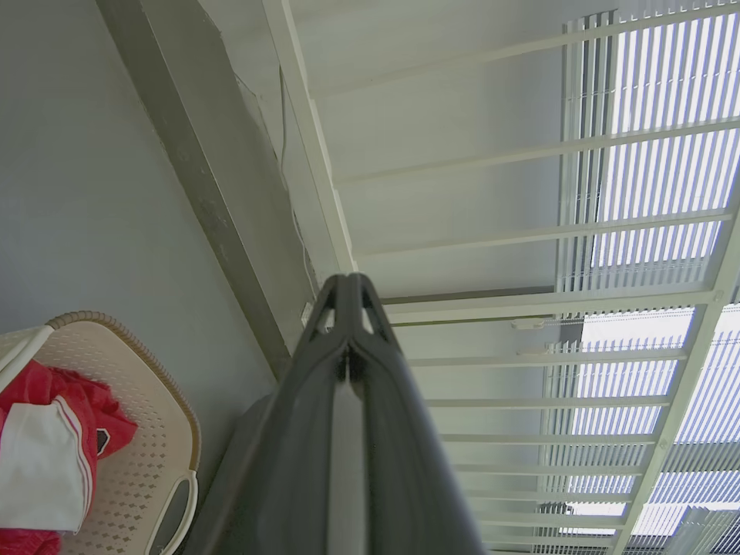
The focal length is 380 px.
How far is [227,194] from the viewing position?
722mm

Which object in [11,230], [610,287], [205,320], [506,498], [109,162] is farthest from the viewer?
[506,498]

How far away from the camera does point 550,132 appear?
91.8cm

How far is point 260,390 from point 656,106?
1071 mm

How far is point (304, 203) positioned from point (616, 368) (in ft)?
3.257

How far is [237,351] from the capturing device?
84.1 cm

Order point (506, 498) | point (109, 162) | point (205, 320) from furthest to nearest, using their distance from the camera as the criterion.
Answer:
point (506, 498) → point (205, 320) → point (109, 162)

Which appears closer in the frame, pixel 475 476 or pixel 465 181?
pixel 465 181

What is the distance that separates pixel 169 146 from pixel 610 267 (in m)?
1.070

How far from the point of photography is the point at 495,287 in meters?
1.122

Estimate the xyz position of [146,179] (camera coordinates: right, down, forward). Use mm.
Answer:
(-385, -168, 605)

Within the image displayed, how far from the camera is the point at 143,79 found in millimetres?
585

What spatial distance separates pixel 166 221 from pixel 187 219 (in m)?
0.063

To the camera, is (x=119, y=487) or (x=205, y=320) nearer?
(x=119, y=487)

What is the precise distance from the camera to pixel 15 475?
1.067 ft

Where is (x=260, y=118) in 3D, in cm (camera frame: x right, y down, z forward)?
(-27.6, -40.1, 90.9)

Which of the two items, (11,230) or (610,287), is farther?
(610,287)

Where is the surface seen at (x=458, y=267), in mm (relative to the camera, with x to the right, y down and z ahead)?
(247, -30, 1101)

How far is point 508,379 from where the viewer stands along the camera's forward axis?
3.866ft

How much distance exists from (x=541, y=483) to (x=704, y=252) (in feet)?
3.038

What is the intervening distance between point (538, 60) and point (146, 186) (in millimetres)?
842

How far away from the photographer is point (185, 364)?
0.667 meters

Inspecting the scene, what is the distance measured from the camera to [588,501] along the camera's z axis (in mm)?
1373
